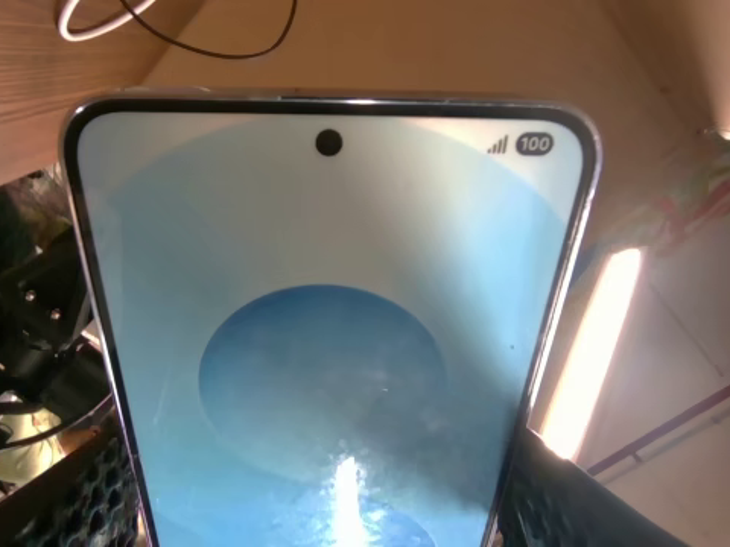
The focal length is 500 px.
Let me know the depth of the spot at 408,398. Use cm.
7.8cm
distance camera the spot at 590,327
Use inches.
99.4in
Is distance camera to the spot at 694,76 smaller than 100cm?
yes
